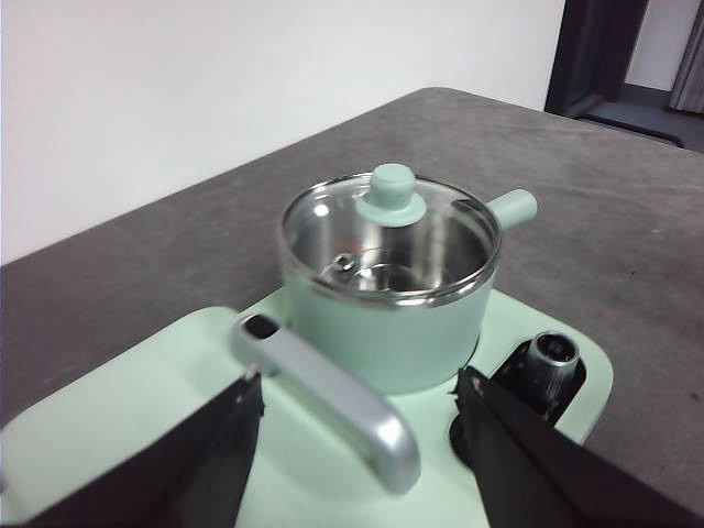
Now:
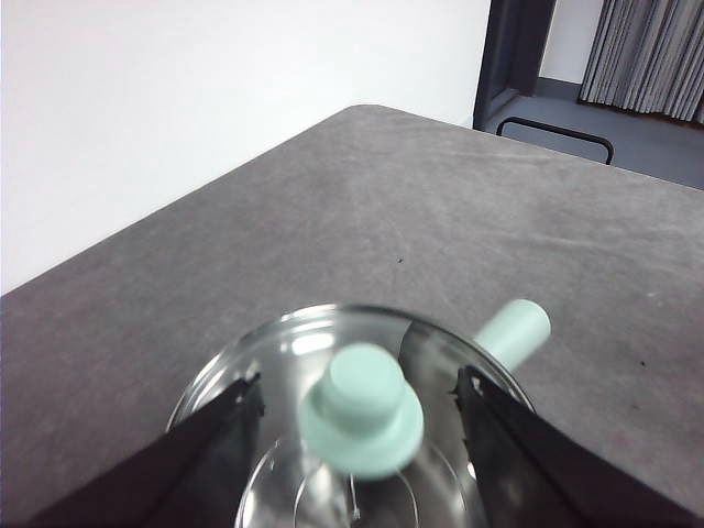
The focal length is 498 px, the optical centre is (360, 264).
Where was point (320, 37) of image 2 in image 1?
[400, 28]
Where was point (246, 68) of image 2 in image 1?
[339, 49]
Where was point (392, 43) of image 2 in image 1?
[464, 36]
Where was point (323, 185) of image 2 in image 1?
[393, 144]
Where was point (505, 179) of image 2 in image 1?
[549, 146]
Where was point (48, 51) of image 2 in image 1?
[205, 24]
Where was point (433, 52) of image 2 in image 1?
[504, 47]
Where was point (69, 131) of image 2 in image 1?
[212, 85]
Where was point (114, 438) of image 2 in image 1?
[235, 280]
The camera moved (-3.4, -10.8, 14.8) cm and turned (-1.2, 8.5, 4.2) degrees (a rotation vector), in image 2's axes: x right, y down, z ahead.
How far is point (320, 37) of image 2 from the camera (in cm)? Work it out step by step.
Match in image 1: (400, 28)
Lens distortion: small
Corrected for the turn = (400, 28) rotated by (1.2, -8.5, -4.2) degrees = (308, 15)
Disparity in y = 15 - 37 = -22 px
Pixels from centre = 15 - 264 = -249 px
Depth = (focal length * move down - pixels from centre * move ahead) / disparity = (498 * (-10.8) - (-249) * 14.8) / (-22) = (-5378.4 - (-3685.2)) / (-22) = -1693.2 / (-22) = 77.0 cm
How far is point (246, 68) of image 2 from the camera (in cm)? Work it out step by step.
Match in image 1: (339, 49)
Lens distortion: small
Corrected for the turn = (339, 49) rotated by (1.2, -8.5, -4.2) degrees = (247, 37)
Disparity in y = 37 - 68 = -31 px
Pixels from centre = 37 - 264 = -227 px
Depth = (focal length * move down - pixels from centre * move ahead) / disparity = (498 * (-10.8) - (-227) * 14.8) / (-31) = (-5378.4 - (-3359.6)) / (-31) = -2018.8 / (-31) = 65.1 cm
